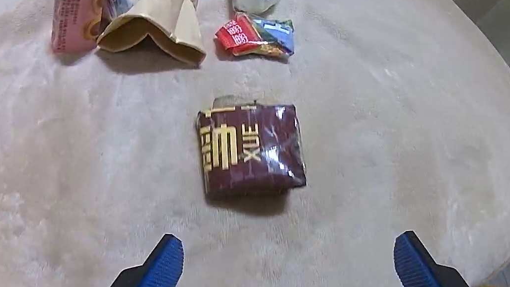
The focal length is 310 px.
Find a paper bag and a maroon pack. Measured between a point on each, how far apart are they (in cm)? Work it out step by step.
Paper bag: pixel (160, 18), depth ≈ 15.7 cm
Maroon pack: pixel (251, 152), depth ≈ 16.1 cm
Offset in the image plane ≈ 9.8 cm
Depth offset = 16.1 - 15.7 = 0.4 cm
Total distance = √(offset in the image plane² + depth offset²) = √(9.8² + 0.4²) = 9.8 cm
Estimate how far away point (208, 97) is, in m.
0.191
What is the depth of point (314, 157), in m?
0.206
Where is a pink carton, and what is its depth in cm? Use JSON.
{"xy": [75, 4], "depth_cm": 13.1}
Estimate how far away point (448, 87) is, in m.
0.369
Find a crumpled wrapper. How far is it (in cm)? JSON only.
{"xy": [254, 38], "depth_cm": 22.0}
